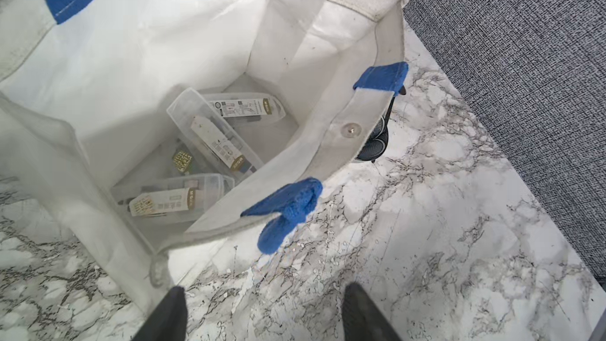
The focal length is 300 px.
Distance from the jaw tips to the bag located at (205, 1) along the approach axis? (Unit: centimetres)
26.0 centimetres.
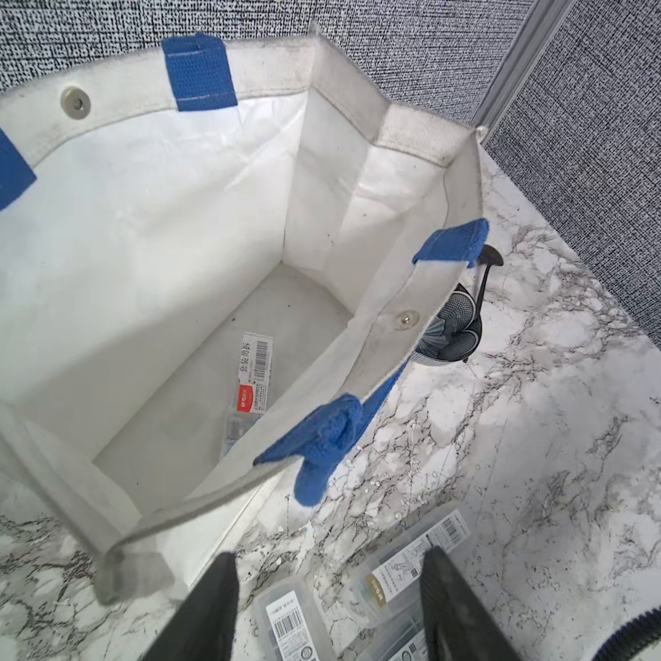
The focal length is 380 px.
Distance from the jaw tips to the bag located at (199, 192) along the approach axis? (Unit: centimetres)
24.6 centimetres.
